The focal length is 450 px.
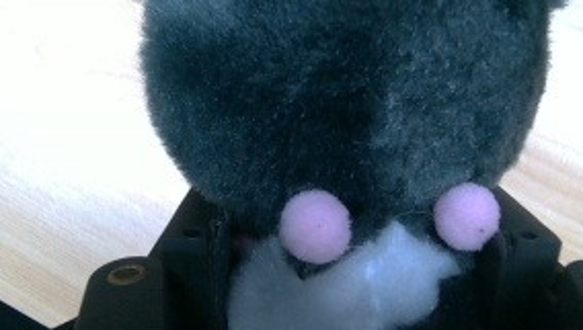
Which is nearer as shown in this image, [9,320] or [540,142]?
[540,142]

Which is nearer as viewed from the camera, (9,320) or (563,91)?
(563,91)

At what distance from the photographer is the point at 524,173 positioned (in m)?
0.231

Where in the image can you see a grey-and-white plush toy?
[352,130]

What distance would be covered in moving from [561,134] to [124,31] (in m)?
0.233

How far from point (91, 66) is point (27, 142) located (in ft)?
0.181

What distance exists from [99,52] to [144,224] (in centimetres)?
9.4

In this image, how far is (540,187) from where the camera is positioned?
232 mm

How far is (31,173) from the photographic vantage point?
247mm

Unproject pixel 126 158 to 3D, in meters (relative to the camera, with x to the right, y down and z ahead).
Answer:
(-0.089, -0.003, 0.243)

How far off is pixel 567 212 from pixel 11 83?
0.304 meters

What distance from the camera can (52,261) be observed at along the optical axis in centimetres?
25.2

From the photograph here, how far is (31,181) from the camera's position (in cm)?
24.7

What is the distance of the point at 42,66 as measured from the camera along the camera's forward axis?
24.0 cm

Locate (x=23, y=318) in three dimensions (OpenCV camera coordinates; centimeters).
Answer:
(-15.6, 9.0, 25.9)

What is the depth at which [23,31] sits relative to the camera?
23.8 centimetres

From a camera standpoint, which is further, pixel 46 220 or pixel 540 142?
pixel 46 220

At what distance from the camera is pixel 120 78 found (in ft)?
0.781
